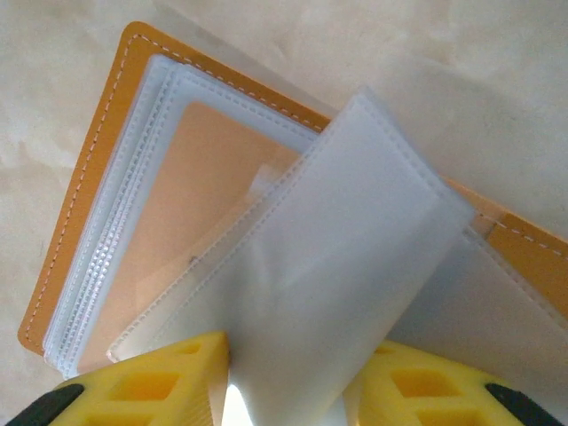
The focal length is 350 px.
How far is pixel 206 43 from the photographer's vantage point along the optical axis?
0.303ft

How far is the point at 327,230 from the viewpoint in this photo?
76 millimetres

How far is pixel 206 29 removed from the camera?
0.092 metres

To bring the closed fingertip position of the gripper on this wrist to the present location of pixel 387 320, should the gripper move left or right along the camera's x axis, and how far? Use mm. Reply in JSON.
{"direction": "right", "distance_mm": 22}

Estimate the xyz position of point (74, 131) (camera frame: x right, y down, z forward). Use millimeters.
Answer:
(-63, -26, 105)

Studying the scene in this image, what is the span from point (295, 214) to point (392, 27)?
0.163 feet

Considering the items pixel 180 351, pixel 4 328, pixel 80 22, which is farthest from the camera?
pixel 4 328

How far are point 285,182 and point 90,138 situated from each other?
2.31 inches

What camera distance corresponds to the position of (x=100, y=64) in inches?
3.93

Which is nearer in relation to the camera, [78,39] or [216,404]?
[216,404]

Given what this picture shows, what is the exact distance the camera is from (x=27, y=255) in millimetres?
114

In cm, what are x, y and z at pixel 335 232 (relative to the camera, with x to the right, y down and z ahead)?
(1.1, 0.3, 7.5)

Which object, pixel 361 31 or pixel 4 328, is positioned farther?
pixel 4 328

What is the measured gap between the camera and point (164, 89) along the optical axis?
91mm

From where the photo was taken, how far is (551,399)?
8.4cm

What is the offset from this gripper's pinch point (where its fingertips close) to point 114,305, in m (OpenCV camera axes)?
(-0.051, -0.009, 0.010)

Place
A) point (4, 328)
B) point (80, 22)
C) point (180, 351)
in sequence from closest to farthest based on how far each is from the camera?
point (180, 351)
point (80, 22)
point (4, 328)

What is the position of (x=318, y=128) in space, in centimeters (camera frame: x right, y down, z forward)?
(0.8, -2.2, 8.6)

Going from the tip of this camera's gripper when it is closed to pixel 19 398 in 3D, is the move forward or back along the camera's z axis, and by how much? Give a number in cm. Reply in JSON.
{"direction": "forward", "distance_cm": 3.0}

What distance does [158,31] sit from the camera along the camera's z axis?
0.304 feet

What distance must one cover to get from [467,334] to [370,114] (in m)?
0.059

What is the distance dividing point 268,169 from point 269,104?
0.055 ft

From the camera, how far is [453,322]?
3.42 inches

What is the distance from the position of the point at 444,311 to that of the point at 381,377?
31 mm

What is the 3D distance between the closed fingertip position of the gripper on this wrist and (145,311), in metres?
0.042

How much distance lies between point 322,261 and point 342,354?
2.1 centimetres

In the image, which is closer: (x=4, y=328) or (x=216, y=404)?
(x=216, y=404)
